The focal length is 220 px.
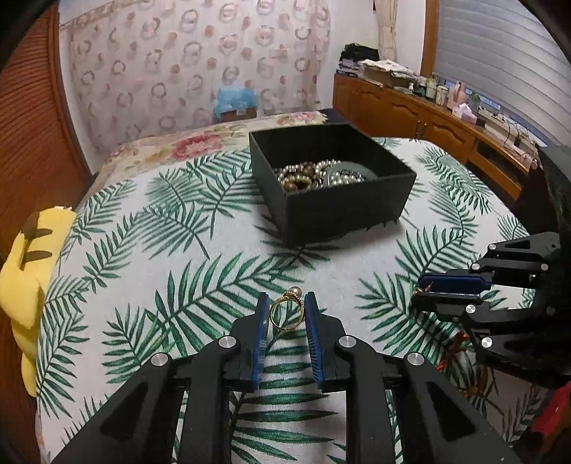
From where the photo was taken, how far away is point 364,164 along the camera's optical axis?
24.7 cm

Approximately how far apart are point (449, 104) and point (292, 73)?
53.08 inches

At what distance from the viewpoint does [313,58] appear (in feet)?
5.29

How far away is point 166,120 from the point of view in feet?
5.26

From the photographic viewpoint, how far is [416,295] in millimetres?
139

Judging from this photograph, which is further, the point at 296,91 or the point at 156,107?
the point at 296,91

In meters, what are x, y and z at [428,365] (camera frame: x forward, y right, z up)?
(0.058, 0.052, -0.047)

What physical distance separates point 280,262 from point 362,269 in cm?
6.7

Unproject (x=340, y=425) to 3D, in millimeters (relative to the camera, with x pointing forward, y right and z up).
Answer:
(93, 32, -114)

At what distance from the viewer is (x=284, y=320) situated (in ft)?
0.48

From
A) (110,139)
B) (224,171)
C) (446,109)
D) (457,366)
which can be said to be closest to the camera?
(457,366)

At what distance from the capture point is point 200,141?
104.4 cm

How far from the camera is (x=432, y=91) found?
3.905 ft

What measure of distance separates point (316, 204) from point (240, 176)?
0.460 feet

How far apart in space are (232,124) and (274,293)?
1.28 metres

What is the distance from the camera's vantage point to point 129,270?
17.0 cm

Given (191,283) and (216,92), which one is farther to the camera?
(216,92)

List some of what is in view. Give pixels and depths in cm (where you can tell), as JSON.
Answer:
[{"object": "gold ring", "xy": [286, 314]}, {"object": "black box", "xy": [346, 211], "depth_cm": 17.7}]
